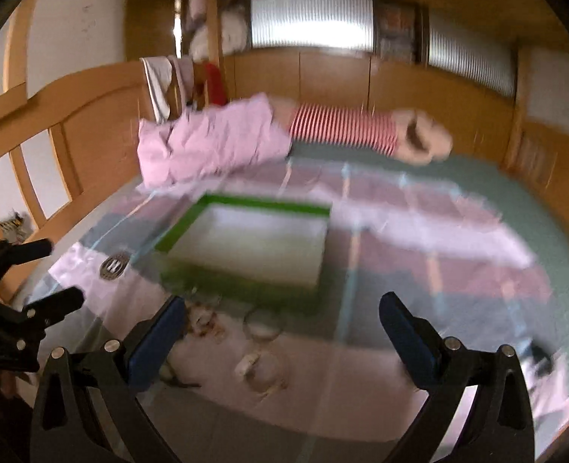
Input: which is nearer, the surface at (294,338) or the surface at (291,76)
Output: The surface at (294,338).
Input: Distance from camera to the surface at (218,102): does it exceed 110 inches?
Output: No.
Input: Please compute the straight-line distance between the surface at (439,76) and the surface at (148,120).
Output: 57.1 inches.
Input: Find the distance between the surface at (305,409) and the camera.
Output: 8.5 inches.
